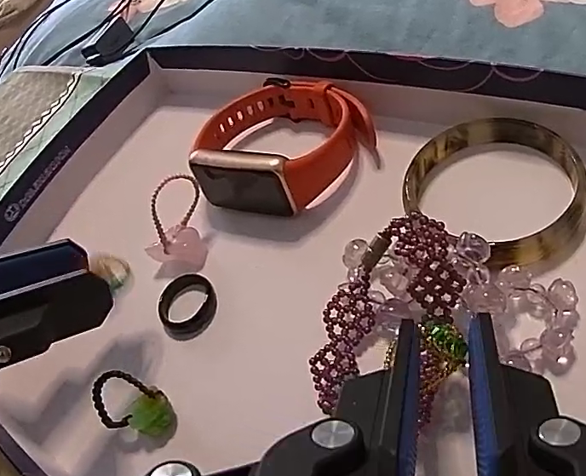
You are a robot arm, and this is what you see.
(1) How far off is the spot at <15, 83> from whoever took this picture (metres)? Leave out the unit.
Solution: 0.416
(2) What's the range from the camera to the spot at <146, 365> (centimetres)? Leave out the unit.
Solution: 17.5
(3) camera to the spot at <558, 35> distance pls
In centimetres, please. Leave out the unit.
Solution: 31.4
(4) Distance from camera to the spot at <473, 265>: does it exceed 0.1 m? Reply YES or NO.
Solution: YES
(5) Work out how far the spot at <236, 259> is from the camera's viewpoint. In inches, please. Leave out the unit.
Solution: 7.5
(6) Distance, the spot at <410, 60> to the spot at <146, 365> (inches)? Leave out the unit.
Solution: 5.7
